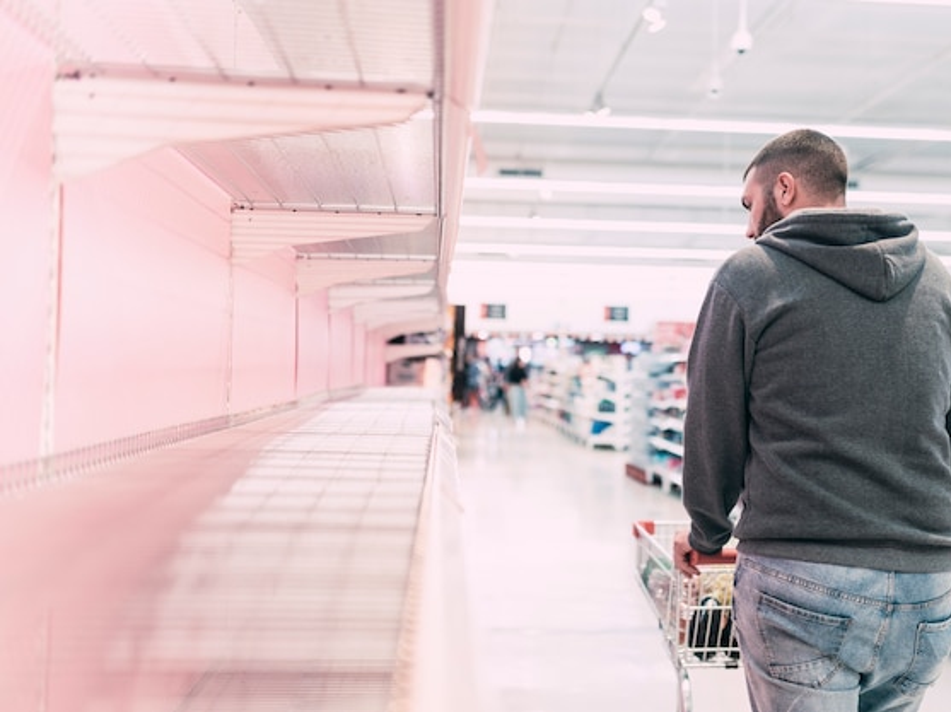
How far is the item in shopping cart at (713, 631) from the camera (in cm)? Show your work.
Edges: (708, 596), (708, 662)
True size ≈ 19.3 cm
Size in pixels = 662 - 596 = 66 px
Focal length ≈ 770 px
Depth = focal length · true size / size in pixels = 770 · 19.3 / 66 = 225.2 cm
